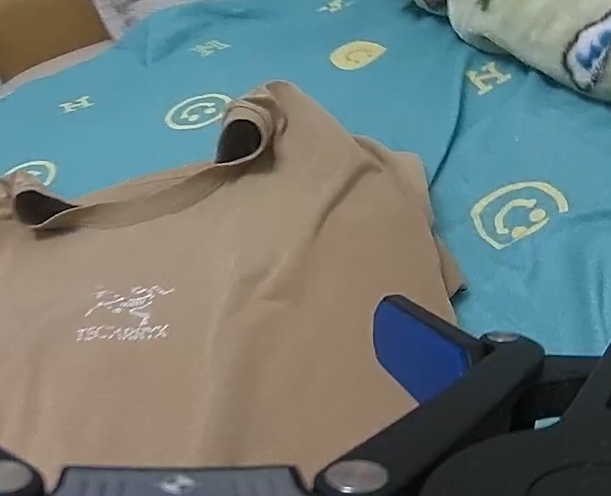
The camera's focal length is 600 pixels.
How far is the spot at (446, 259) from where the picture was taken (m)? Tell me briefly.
The spot at (446, 259) sits 0.392 meters from the camera.
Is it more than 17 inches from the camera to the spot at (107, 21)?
Yep
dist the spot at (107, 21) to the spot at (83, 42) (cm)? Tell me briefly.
From the spot at (107, 21) to the spot at (83, 42) it is 8.9 centimeters.
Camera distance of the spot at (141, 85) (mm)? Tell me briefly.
The spot at (141, 85) appears at a camera distance of 746 millimeters.
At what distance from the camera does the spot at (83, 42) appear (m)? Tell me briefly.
The spot at (83, 42) sits 0.984 meters from the camera.
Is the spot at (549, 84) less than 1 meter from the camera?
Yep
